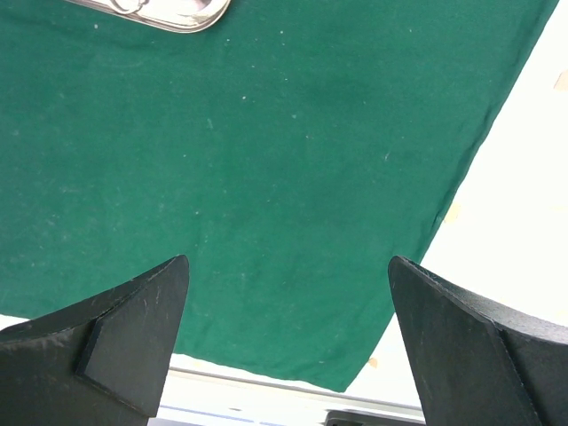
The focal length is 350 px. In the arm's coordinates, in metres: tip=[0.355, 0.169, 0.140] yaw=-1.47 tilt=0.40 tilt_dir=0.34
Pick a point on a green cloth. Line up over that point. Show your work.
Green cloth: at (290, 145)
Where the gripper would land: (305, 164)
Offset right in the image ≈ -0.011 m
Offset up in the image ≈ 0.014 m
Image right, in the arm's axes = (cos(yaw), sin(yaw)) = (cos(-1.47), sin(-1.47)) = (0.101, -0.995)
Image up, in the arm's axes = (-sin(yaw), cos(yaw)) = (0.995, 0.101)
Move = offset right × image right + offset up × image up = -0.011 × (0.101, -0.995) + 0.014 × (0.995, 0.101) = (0.013, 0.012) m
New position = tip + move = (0.355, 0.169) + (0.013, 0.012) = (0.368, 0.181) m
Length of the move = √(0.013² + 0.012²) = 0.018 m
Lined up already (within 0.02 m)? 0.018 < 0.02, so yes
